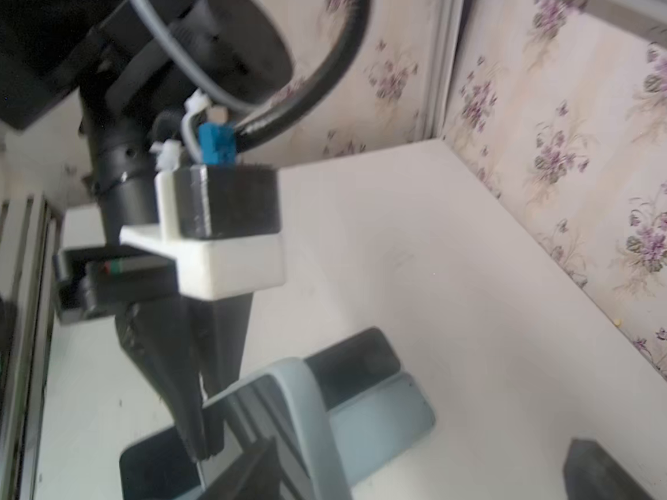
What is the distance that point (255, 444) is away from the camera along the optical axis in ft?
0.310

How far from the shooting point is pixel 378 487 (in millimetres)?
414

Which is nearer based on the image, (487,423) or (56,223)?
(487,423)

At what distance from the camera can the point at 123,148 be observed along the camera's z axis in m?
0.236

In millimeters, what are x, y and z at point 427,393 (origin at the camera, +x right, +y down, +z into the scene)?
(120, 167, 474)

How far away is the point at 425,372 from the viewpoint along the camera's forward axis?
19.41 inches

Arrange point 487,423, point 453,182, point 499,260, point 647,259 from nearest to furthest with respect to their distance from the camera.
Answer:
1. point 487,423
2. point 647,259
3. point 499,260
4. point 453,182

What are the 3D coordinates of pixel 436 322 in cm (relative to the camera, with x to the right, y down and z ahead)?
(15.1, 9.8, 54.0)

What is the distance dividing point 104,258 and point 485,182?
28.44 inches

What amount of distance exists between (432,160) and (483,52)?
22.6 cm

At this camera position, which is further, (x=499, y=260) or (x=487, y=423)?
(x=499, y=260)

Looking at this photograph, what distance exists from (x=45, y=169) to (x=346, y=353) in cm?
56.1

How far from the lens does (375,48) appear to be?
29.84 inches

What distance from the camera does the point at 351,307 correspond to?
1.858 feet

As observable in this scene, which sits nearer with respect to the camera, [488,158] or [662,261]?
[662,261]

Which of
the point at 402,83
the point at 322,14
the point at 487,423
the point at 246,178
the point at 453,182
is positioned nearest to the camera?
the point at 246,178

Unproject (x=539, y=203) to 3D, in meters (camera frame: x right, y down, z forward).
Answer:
(0.379, -0.080, 0.650)

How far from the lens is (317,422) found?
0.400 feet

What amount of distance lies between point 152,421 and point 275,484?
0.439 metres

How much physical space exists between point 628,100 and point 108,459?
75.4 centimetres

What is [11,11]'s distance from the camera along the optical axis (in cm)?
20.8

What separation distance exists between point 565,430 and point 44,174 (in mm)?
844

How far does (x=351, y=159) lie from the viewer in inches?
31.99
